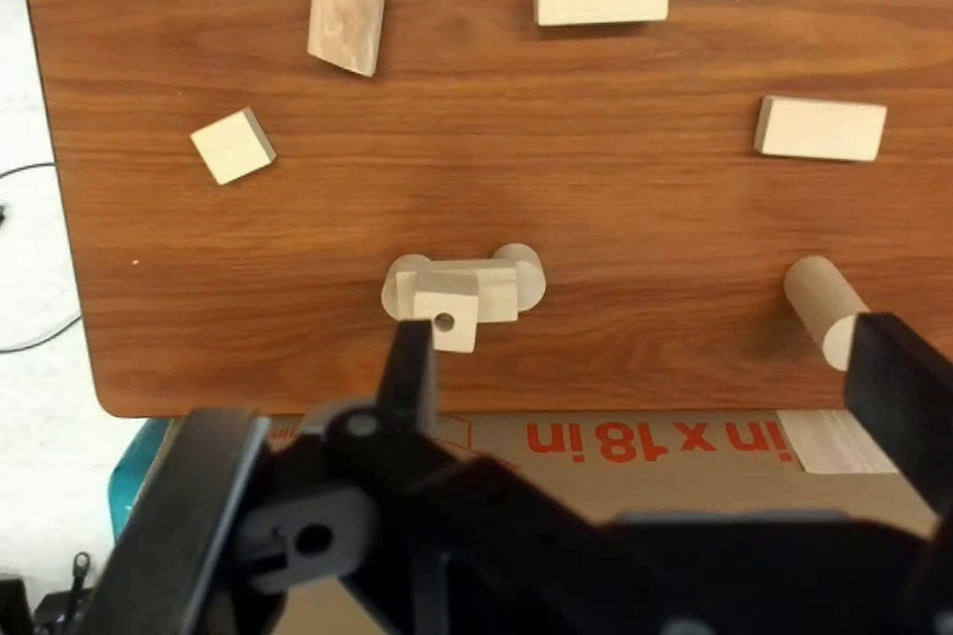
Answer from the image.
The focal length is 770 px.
Question: would the square block at pixel (234, 146) be more than 2.5 inches across
Answer: no

Question: please estimate depth for the square block at pixel (234, 146)
In inches, please.
Answer: approximately 15.3 inches

